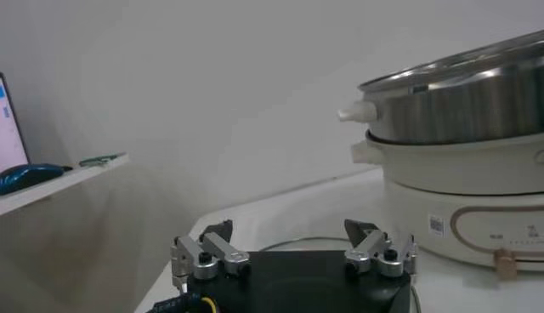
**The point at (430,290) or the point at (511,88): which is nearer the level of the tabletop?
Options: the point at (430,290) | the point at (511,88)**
the point at (430,290)

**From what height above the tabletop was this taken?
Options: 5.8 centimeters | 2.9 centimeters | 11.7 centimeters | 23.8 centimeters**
23.8 centimeters

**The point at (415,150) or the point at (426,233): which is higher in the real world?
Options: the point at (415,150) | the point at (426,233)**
the point at (415,150)

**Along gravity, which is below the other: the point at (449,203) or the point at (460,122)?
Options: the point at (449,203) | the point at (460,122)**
the point at (449,203)

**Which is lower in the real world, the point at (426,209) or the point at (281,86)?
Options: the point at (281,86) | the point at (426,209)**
the point at (426,209)

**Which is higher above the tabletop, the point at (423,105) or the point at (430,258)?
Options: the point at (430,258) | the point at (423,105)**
the point at (423,105)

